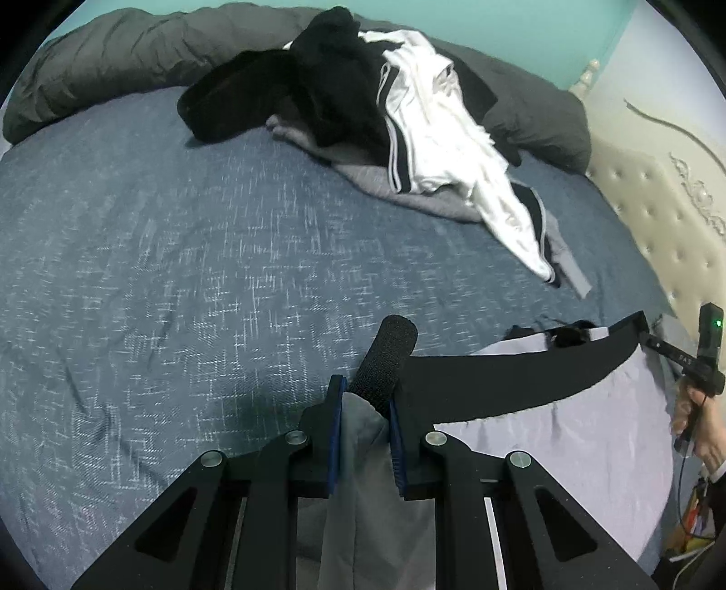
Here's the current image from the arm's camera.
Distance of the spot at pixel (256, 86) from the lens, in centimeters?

Maybe 22.9 cm.

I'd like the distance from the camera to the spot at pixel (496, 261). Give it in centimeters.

That's 29.2 cm.

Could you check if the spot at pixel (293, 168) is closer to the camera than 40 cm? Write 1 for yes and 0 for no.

1

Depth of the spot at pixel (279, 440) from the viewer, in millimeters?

I'd say 76 mm.

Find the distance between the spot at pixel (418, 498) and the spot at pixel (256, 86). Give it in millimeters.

They're about 379 mm apart.

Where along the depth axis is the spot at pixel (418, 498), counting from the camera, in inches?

Its depth is about 2.6 in.

